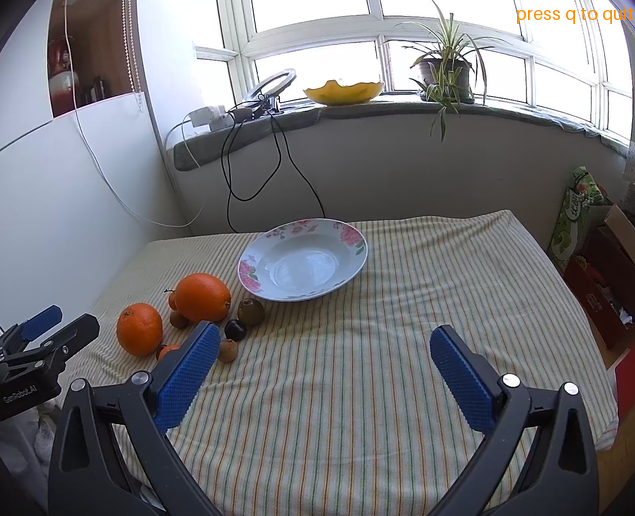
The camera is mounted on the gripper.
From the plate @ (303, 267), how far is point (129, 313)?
about 254 mm
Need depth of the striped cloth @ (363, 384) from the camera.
about 209 mm
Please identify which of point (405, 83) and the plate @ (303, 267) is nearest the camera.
the plate @ (303, 267)
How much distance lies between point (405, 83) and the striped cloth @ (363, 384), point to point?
about 1334 mm
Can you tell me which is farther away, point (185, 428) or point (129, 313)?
point (129, 313)
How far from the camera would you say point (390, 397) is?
about 194 mm
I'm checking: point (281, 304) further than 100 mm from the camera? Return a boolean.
true
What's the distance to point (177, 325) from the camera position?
about 296 mm
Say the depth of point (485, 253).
about 314 mm
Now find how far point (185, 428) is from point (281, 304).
about 193 mm
